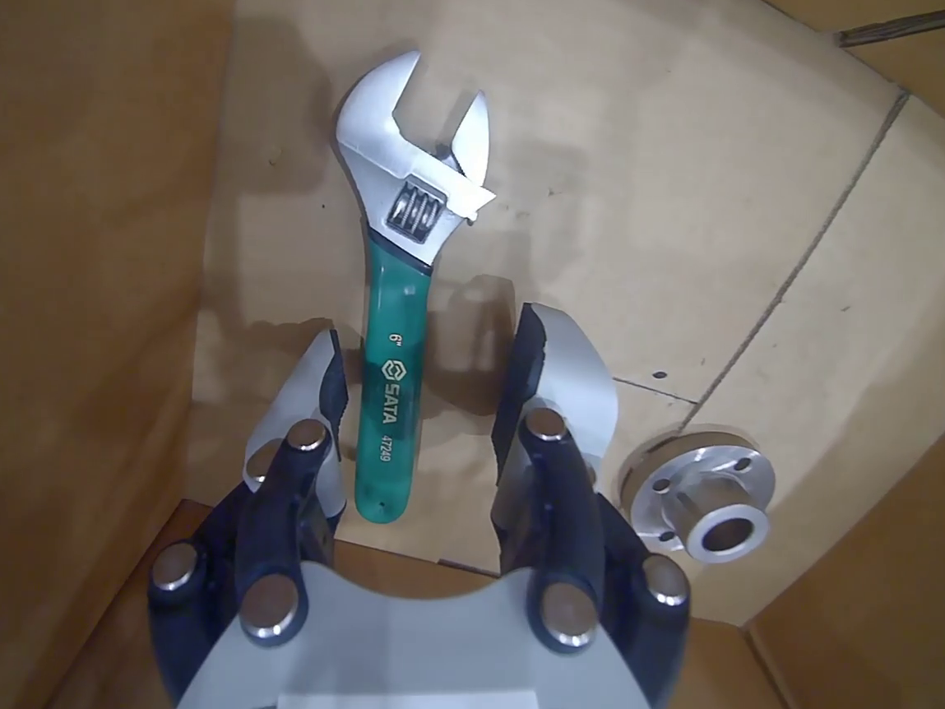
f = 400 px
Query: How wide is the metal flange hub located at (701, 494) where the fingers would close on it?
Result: 0.06 m
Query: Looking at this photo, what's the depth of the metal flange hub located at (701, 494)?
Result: 0.14 m
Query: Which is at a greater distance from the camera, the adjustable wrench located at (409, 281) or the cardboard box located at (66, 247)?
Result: The adjustable wrench
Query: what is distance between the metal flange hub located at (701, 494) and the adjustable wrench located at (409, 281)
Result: 0.13 m
